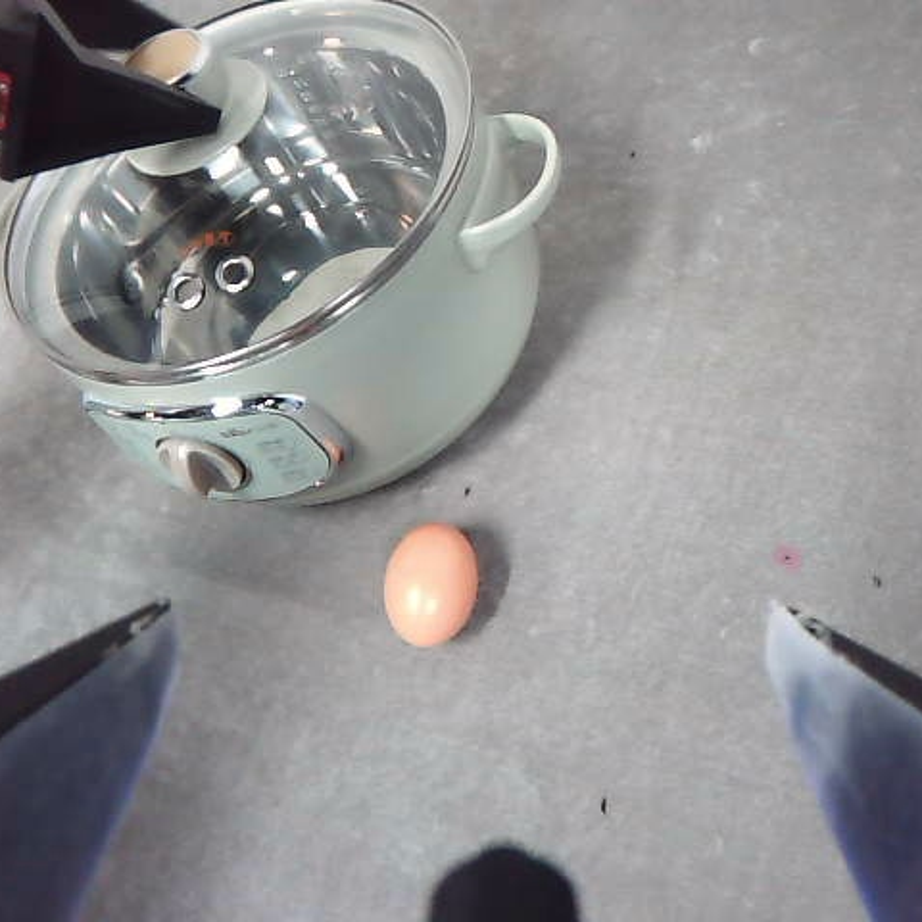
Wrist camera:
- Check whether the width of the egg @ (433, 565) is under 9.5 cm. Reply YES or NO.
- YES
